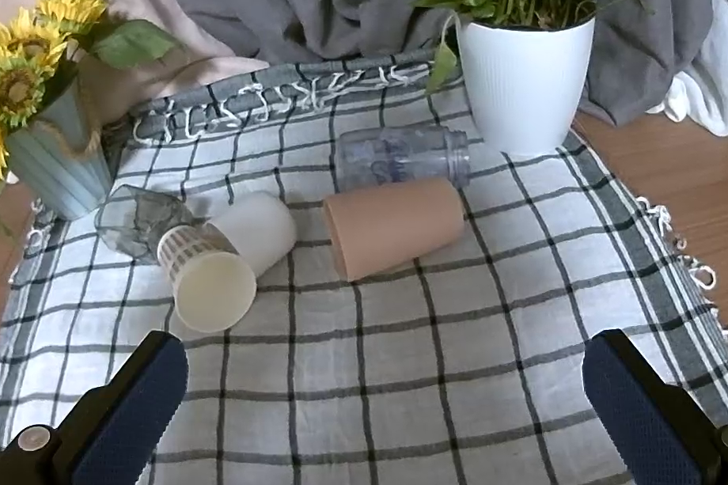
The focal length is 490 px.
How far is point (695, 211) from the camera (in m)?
0.418
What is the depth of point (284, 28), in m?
0.563
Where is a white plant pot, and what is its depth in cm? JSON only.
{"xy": [525, 77], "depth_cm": 42.5}
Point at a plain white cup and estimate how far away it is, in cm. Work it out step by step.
Location: (260, 231)
Opposite edges: (235, 202), (284, 255)
Span in the image = √((284 − 235)² + (255 − 202)²) = 72 px
Real span ≈ 6.4 cm
Depth = focal length × real span ÷ span in the image = 490 × 6.4 ÷ 72 = 43.6 cm
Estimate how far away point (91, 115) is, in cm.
50.1
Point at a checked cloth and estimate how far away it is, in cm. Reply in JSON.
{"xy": [384, 467], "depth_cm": 29.6}
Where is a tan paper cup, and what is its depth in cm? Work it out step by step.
Location: (384, 227)
Opposite edges: (331, 241), (462, 209)
Span in the image = √((462 − 331)² + (241 − 209)²) = 135 px
Real span ≈ 11.1 cm
Depth = focal length × real span ÷ span in the image = 490 × 11.1 ÷ 135 = 40.3 cm
